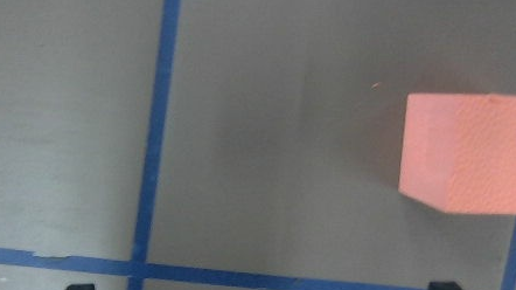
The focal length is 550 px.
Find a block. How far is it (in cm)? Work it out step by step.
Position in the image: (479, 153)
Opposite edges: (479, 214), (487, 95)
Size in pixels = sqrt((487 - 479)**2 + (214 - 95)**2) = 119 px
True size ~ 6.2 cm
Depth = focal length * true size / size in pixels = 550 * 6.2 / 119 = 28.7 cm
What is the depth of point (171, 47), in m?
0.324
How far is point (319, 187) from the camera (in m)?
0.342
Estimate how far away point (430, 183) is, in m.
0.305
